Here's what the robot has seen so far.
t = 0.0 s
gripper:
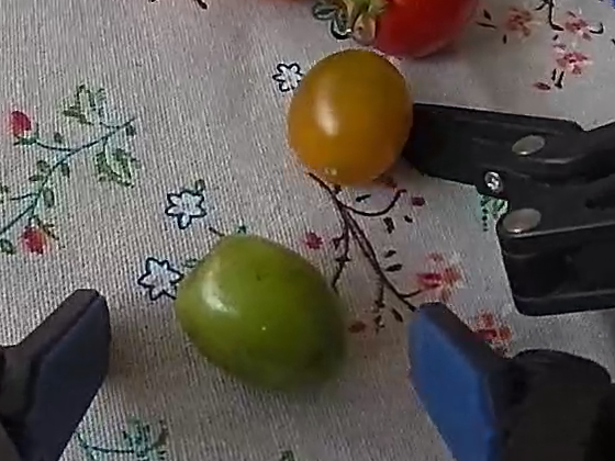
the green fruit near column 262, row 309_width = 0.033 m
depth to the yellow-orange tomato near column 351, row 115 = 0.178 m
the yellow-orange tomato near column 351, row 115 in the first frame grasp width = 0.028 m
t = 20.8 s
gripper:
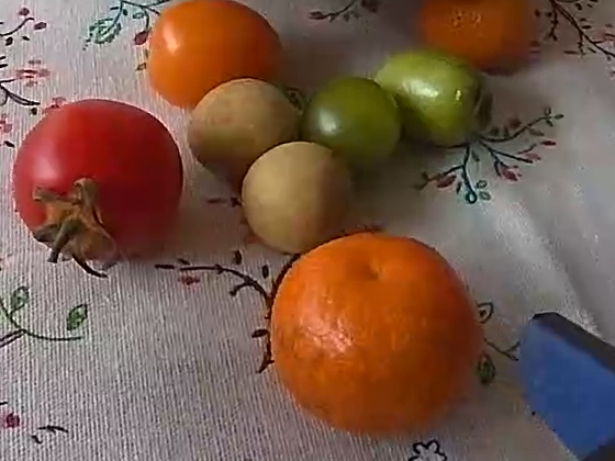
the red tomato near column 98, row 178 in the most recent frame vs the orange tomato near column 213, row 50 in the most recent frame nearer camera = the red tomato
